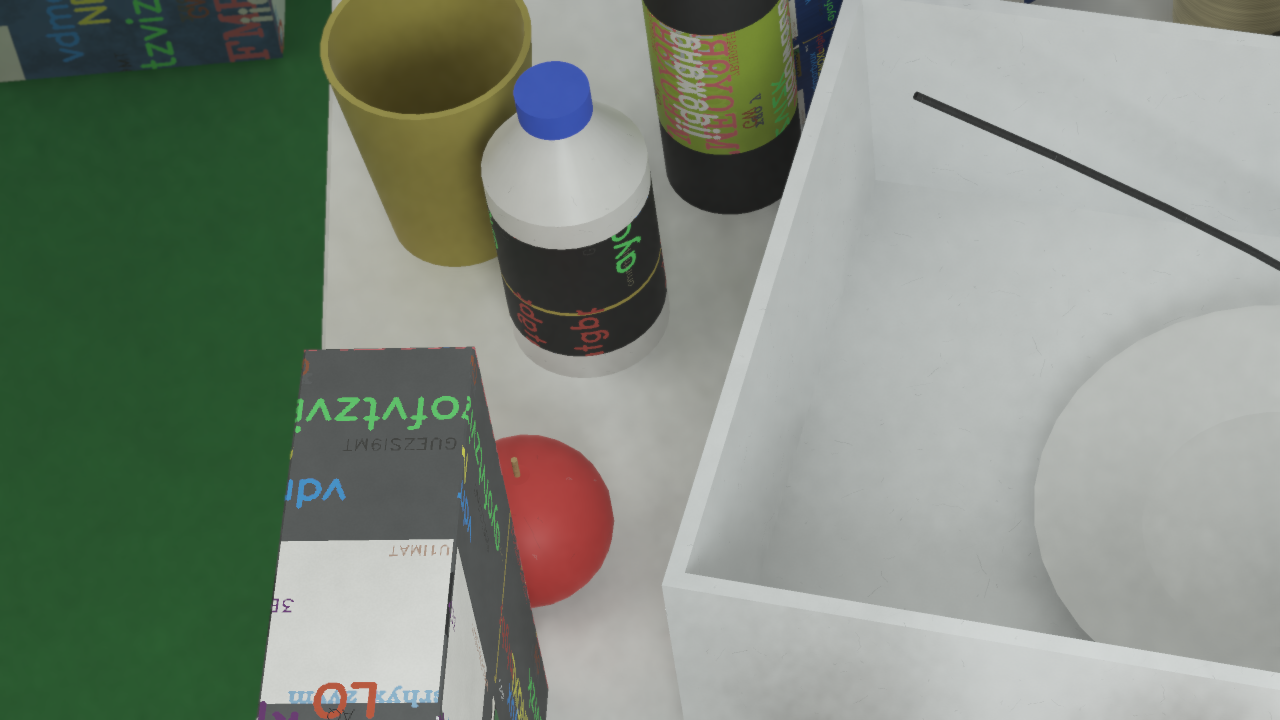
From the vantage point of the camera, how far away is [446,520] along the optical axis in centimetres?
128.3

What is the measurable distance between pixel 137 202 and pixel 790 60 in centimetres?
130.4

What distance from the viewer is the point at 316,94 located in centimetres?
287.1

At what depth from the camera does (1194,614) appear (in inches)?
58.57

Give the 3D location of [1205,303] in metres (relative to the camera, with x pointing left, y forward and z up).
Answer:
(-0.234, 1.583, 0.023)

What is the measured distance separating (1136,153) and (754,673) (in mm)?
307

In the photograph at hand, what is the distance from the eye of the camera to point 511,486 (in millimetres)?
1487

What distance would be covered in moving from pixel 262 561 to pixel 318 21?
49.6cm

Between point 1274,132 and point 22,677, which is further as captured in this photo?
point 22,677

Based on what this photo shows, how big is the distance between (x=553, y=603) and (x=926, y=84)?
10.58 inches

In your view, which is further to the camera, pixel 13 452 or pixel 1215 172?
pixel 13 452

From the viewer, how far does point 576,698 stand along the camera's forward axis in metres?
1.50

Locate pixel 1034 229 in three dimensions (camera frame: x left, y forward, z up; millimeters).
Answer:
(-167, 1616, 55)

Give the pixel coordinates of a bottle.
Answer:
[575, 227]

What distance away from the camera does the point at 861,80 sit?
1574mm

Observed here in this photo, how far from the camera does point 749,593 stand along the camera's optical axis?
137.8cm

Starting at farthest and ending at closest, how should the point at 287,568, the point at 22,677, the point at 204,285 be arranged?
the point at 204,285 > the point at 22,677 > the point at 287,568

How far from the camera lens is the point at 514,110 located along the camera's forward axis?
156.8 cm
